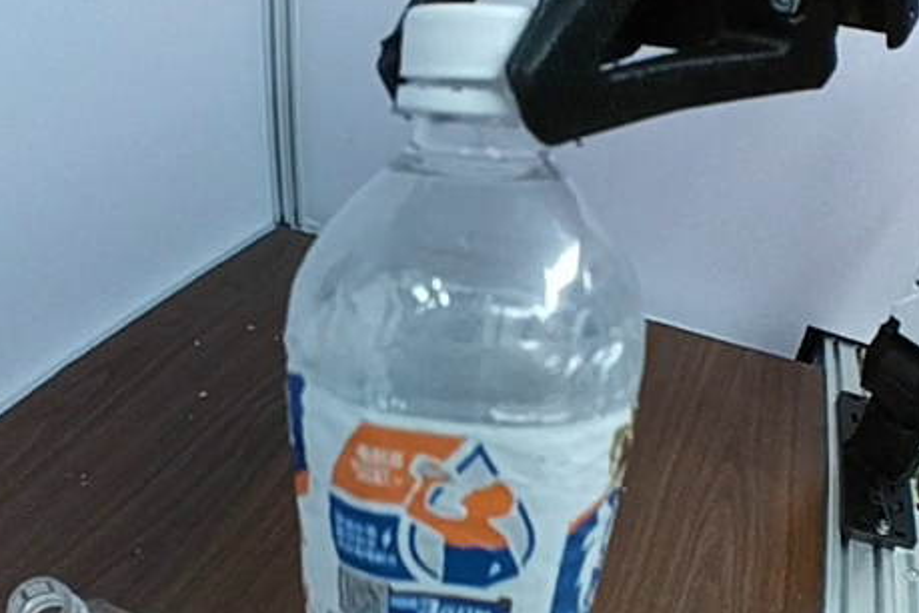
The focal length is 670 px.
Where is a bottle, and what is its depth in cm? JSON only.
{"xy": [463, 339], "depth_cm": 10.0}
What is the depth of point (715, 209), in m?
0.70
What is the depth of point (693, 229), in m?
0.72
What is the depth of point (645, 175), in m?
0.72
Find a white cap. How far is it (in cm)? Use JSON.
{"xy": [459, 45], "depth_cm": 9.9}
